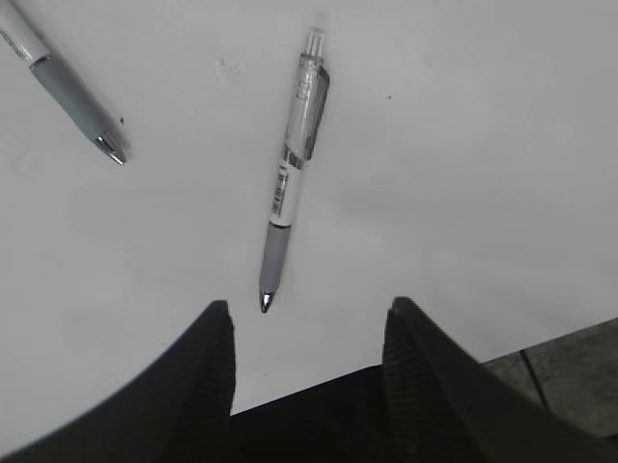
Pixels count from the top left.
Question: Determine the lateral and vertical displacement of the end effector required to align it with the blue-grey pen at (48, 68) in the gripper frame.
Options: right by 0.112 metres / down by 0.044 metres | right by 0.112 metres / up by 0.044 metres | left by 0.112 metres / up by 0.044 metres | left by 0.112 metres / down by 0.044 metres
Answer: left by 0.112 metres / up by 0.044 metres

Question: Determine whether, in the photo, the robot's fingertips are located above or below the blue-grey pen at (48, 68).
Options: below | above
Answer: below

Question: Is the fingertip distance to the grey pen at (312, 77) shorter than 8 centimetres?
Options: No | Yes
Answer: No

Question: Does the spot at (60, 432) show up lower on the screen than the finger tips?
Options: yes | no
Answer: yes

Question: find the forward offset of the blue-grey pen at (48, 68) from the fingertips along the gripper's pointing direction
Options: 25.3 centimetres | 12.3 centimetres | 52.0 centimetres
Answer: 12.3 centimetres

